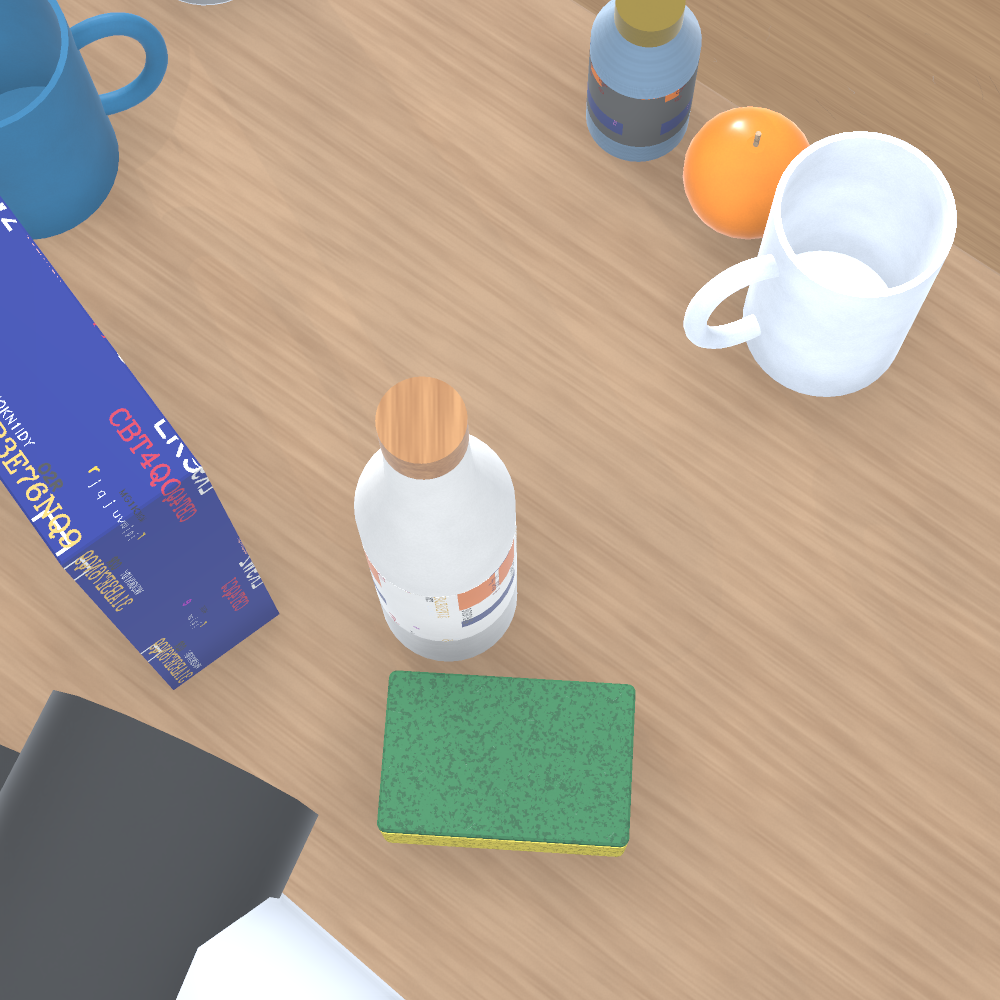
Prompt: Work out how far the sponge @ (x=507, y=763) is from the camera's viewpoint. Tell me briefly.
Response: Somewhere near 77.2 centimeters.

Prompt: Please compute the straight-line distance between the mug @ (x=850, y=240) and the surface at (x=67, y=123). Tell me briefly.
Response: Roughly 35.2 centimeters.

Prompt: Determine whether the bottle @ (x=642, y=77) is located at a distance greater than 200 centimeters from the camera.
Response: No

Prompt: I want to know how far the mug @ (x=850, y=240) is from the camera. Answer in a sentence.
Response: The mug @ (x=850, y=240) sits about 86.2 centimeters away.

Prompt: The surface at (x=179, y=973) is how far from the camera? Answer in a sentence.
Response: The depth is 34.8 centimeters.

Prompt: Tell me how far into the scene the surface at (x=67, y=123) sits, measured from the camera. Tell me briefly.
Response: Roughly 82.2 centimeters from the viewpoint.

